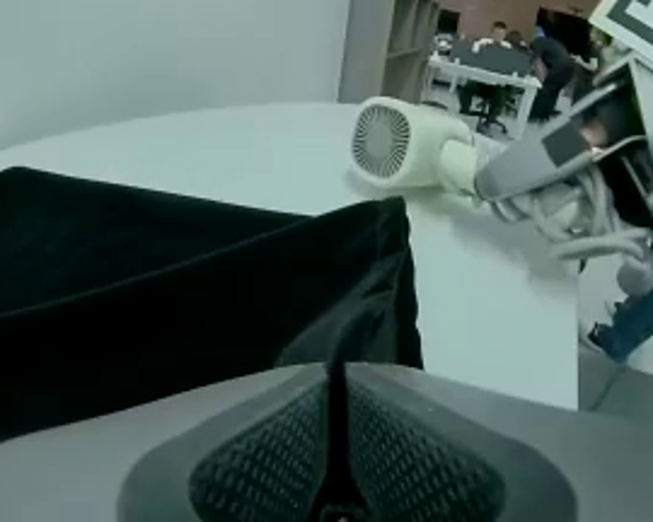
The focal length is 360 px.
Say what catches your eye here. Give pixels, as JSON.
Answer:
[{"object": "black cloth bag", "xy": [90, 300]}]

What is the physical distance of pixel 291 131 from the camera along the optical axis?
434 millimetres

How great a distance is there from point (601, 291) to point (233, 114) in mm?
2238

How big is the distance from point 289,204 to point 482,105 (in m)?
4.195

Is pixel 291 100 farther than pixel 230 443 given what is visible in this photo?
Yes

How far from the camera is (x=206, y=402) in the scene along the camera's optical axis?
91mm

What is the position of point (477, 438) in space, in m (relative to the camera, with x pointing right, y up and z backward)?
(0.031, -0.038, -0.073)

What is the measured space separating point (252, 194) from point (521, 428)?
0.273 meters

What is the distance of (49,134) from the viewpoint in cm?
36.0

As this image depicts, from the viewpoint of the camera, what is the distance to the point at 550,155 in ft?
0.616

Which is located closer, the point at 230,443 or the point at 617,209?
the point at 230,443

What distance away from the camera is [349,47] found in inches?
39.65

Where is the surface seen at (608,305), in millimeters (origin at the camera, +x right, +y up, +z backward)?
(1531, -301, -1740)

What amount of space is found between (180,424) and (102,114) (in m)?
0.483

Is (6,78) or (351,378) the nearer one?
(351,378)

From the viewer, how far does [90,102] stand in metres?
0.391

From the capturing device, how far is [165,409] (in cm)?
8.6

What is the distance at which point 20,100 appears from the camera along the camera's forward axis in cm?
30.8
